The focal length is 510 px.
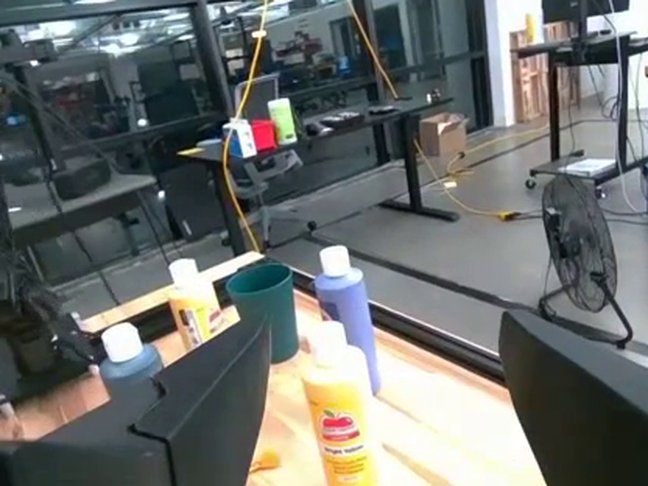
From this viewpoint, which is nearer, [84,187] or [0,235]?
[0,235]

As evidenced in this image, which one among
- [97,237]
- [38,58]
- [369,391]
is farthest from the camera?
[97,237]

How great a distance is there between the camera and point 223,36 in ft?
12.797

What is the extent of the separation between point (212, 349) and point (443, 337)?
53.8 cm

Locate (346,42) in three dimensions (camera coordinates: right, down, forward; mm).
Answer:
(212, -1828, 4600)

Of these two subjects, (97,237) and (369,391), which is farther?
(97,237)

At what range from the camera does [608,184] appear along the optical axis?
3326 millimetres

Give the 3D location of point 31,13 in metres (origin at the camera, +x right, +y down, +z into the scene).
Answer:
(-1.956, -1.542, 3.448)

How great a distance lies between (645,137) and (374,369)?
3648mm

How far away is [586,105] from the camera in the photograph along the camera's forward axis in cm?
499.1

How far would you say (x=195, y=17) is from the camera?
3.918 metres

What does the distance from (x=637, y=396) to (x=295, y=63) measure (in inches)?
181.71

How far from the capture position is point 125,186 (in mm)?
1206

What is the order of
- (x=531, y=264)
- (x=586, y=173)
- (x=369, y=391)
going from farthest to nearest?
1. (x=586, y=173)
2. (x=531, y=264)
3. (x=369, y=391)

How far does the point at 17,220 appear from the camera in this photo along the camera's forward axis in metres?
1.081

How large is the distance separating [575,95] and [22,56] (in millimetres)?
4896

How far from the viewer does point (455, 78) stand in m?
5.330

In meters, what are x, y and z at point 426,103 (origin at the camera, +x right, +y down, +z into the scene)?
(0.625, -0.849, 3.050)

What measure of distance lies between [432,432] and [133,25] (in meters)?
4.015

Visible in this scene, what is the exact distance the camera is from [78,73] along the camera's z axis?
3623mm

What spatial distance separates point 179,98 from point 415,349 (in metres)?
3.796

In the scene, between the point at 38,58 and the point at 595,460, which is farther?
the point at 38,58

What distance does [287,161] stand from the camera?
3.597m
